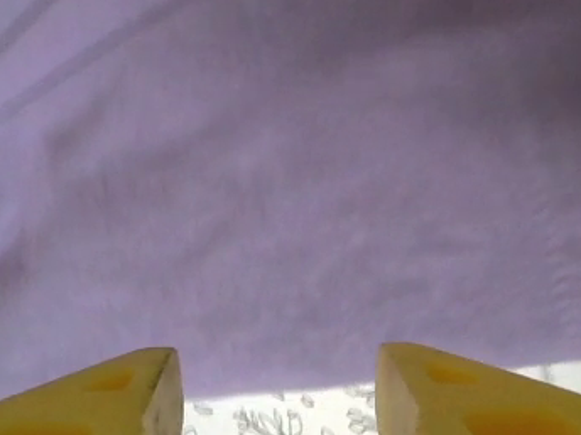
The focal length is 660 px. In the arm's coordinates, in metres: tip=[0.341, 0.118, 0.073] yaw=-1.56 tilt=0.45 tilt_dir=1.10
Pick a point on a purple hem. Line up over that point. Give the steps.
Purple hem: pixel (284, 193)
Where the gripper would land: (382, 225)
Offset right in the picture ≈ -0.023 m
Offset up in the picture ≈ 0.005 m
Picture right, in the arm's axes = (cos(yaw), sin(yaw)) = (cos(-1.56), sin(-1.56)) = (0.011, -1.000)
Picture up, in the arm's axes = (-sin(yaw), cos(yaw)) = (1.000, 0.011)
Move = offset right × picture right + offset up × picture up = -0.023 × (0.011, -1.000) + 0.005 × (1.000, 0.011) = (0.005, 0.023) m
Target = tip + move = (0.341, 0.118) + (0.005, 0.023) = (0.346, 0.141) m
Distance to move = √(0.005² + 0.023²) = 0.024 m
Lined up before moving (within 0.02 m)? 0.024 ≥ 0.02, so no
